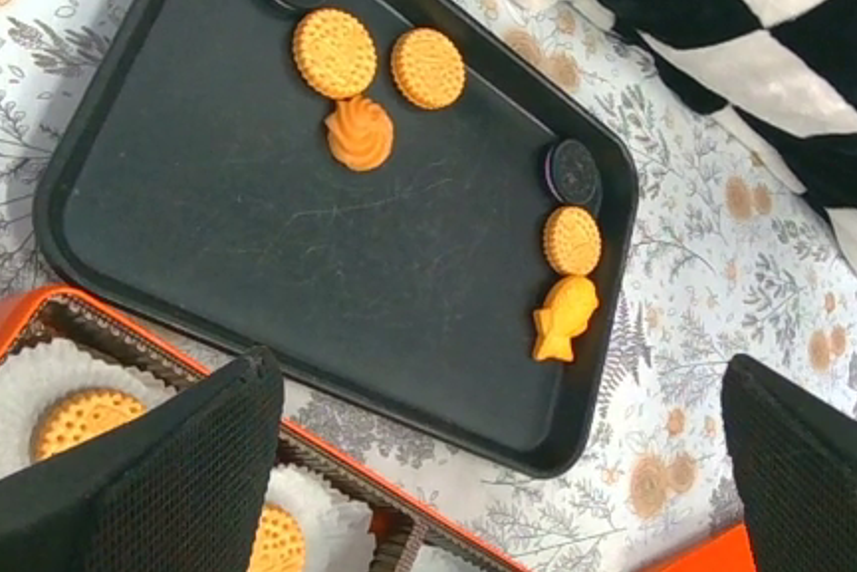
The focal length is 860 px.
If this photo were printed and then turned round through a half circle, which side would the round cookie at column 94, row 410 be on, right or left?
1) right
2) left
1) right
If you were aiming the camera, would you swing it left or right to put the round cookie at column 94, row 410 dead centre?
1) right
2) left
2) left
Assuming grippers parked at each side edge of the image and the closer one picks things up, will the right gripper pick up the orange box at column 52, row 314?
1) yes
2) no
2) no
